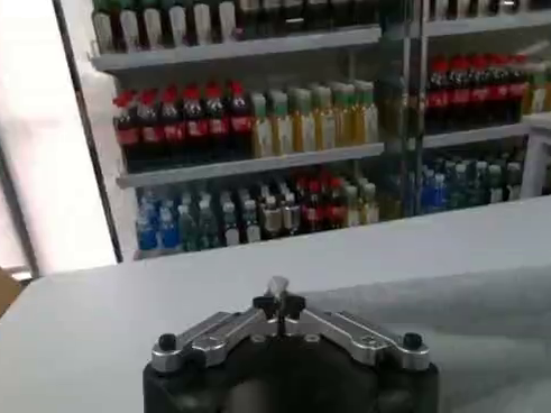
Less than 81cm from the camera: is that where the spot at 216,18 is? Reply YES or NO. NO
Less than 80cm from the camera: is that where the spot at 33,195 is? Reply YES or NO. NO
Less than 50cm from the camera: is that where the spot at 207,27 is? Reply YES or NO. NO
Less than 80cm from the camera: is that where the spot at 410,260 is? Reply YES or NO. YES
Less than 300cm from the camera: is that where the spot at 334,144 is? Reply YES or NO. YES
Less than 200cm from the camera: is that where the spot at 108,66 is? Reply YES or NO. YES
